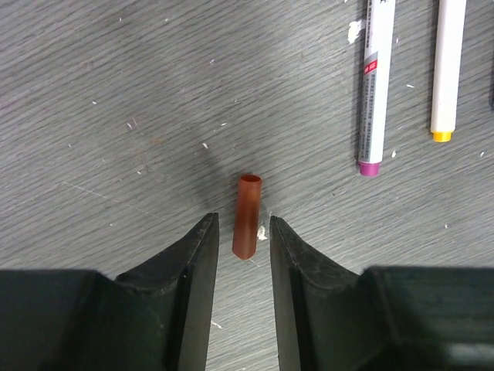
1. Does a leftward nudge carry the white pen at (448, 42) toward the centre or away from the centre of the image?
toward the centre
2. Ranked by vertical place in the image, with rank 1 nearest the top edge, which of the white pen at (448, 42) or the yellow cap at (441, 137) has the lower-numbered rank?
the white pen
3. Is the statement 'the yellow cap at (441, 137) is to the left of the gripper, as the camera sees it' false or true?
false
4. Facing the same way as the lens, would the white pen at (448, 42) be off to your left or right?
right
